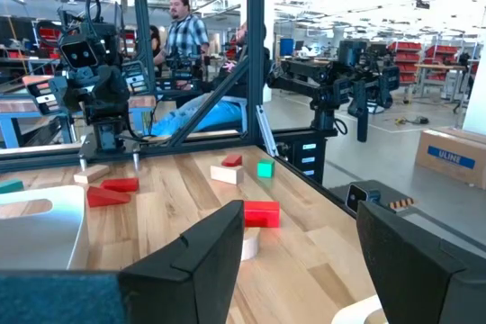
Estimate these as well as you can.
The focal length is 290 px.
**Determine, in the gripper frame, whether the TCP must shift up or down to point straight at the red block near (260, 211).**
down

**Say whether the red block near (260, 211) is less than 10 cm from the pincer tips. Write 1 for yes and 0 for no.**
0

